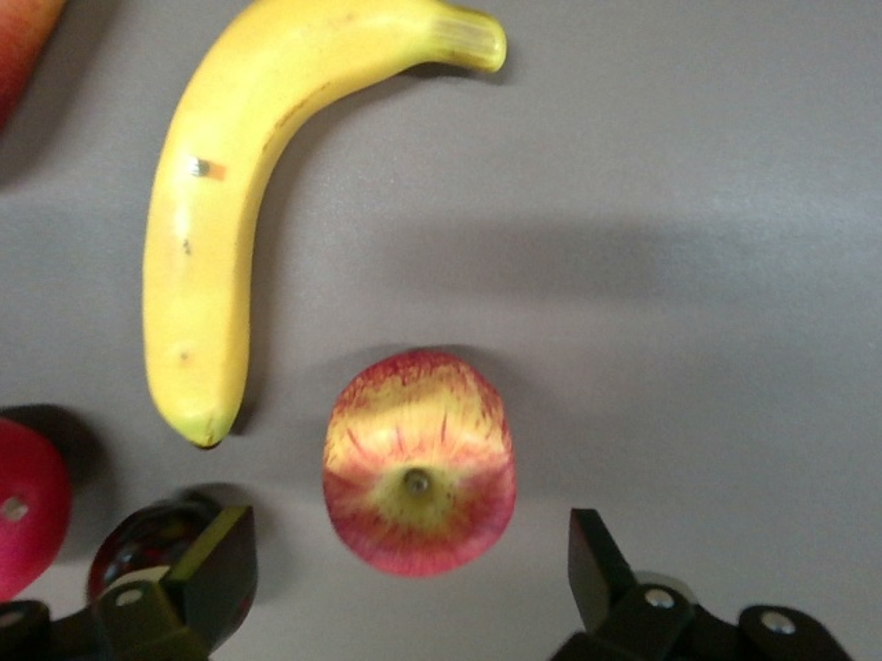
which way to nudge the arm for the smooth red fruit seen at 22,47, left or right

Left.

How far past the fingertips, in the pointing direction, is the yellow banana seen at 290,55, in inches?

0.8 inches.

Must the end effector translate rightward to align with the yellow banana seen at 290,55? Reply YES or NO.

NO.

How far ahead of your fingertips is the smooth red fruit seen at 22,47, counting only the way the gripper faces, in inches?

1.2 inches.

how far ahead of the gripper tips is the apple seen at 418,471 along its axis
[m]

0.008 metres.

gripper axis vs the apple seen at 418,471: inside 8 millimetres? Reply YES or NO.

NO.

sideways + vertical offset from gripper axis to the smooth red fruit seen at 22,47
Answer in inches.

Left: 5.2 inches, up: 6.2 inches.

